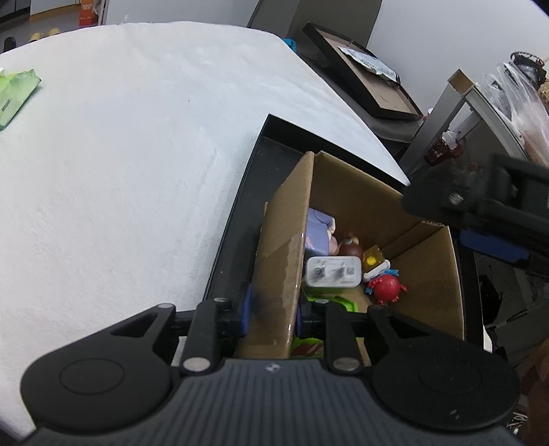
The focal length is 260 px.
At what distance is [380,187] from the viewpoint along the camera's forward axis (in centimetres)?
17.8

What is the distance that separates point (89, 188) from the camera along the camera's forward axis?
0.573 feet

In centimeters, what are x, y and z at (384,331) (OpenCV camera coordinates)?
(3.7, 3.4, 7.4)

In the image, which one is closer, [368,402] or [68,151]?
[368,402]

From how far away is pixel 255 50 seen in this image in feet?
1.406

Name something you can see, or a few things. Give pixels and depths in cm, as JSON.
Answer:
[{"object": "red crab toy", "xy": [385, 286], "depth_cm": 20.9}, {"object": "white plug adapter", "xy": [333, 272], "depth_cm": 16.5}, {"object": "yellow cube", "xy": [373, 258], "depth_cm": 22.5}, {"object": "black tray", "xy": [240, 219], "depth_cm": 22.1}, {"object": "open cardboard box", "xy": [284, 240], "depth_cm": 14.0}]

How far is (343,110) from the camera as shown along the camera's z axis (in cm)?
42.0

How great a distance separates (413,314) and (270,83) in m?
0.386

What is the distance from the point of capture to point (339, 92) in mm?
533

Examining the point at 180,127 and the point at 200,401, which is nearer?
the point at 200,401

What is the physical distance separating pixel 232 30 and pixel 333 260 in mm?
577

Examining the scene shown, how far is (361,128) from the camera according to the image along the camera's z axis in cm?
40.8

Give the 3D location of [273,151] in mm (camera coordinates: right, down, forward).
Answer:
(2, -89, 285)

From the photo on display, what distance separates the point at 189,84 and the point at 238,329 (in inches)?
12.75

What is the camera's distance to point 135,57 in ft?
0.934

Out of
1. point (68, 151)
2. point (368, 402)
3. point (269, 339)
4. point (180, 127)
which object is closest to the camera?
point (368, 402)

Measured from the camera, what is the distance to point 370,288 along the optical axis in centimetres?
21.9

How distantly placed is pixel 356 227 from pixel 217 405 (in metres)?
0.193
